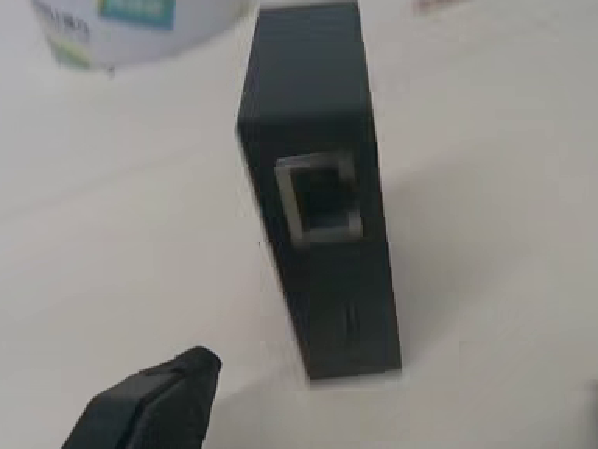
From the image, estimate how long the small black box at (306, 114) really is. Roughly is fine. Tell me briefly.
Answer:
69 mm, roughly.
Looking at the small black box at (306, 114), how wide is it? Roughly is fine. Tell me briefly.
Answer:
I'd put it at 19 mm.
Where along the depth axis is the small black box at (306, 114), counting from the camera? Roughly is fine. Tell me briefly.
Answer:
Roughly 86 mm from the viewpoint.
